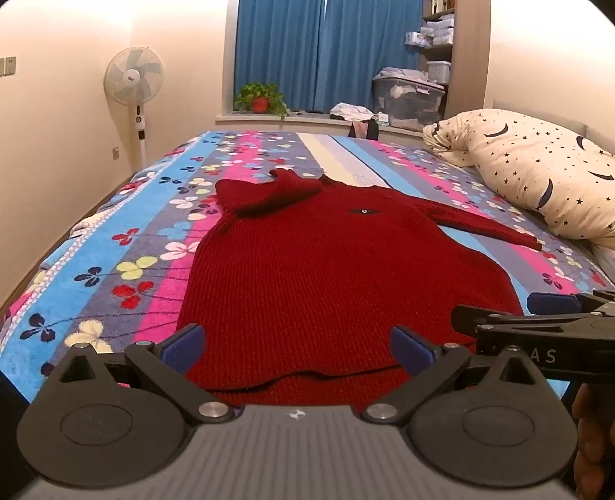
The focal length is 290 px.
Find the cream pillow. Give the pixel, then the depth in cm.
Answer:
(538,172), 74.8 cm

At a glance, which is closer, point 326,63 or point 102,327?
point 102,327

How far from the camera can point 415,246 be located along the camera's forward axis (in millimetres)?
499

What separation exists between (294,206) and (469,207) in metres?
0.620

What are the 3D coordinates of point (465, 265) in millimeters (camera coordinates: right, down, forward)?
(292, 15, 447)

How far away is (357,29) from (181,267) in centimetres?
287.9

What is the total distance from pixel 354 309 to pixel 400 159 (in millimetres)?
1181

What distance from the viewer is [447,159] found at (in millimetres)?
1446

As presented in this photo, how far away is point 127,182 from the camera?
195.8cm

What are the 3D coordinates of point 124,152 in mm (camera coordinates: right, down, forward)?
(-1383, -822, 1842)

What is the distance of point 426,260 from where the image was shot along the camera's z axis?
0.459 m

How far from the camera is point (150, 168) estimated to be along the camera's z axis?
85.7cm

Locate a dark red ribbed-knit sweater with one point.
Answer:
[326, 265]

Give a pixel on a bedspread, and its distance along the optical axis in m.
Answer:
(126,238), 0.463 m

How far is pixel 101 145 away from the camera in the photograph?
1.510m

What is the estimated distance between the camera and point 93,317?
29.2 centimetres

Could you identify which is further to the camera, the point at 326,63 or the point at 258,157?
the point at 326,63

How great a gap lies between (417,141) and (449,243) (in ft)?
6.538

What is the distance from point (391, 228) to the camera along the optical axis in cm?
55.7

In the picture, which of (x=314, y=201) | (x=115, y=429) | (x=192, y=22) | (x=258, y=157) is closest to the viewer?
(x=115, y=429)

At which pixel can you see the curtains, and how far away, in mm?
[326,50], 2196 mm
